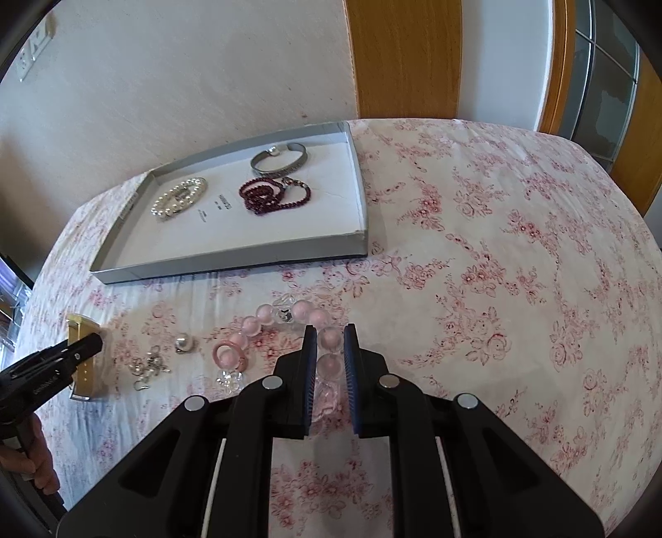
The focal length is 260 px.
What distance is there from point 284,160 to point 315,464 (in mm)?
293

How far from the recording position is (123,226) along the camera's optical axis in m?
0.246

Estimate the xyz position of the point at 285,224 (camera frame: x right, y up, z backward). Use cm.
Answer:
(-3.9, 3.8, -21.5)

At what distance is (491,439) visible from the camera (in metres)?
0.047

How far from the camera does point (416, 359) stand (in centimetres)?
13.7

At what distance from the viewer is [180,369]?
149 mm

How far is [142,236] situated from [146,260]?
50 millimetres

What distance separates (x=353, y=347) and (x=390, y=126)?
321 mm

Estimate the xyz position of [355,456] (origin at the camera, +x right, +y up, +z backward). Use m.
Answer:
(0.013, -0.100, -0.109)

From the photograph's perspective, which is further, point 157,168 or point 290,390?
point 157,168

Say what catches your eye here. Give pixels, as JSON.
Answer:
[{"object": "pink bead bracelet", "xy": [290, 316]}]

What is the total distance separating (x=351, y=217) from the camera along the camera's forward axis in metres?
0.209

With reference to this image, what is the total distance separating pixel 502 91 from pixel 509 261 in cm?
35.0

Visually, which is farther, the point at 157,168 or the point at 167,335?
the point at 157,168

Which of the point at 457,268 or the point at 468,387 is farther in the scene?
the point at 457,268

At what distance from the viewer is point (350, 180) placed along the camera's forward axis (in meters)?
0.238

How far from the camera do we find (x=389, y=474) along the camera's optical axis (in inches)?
3.92

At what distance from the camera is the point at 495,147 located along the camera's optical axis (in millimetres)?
261
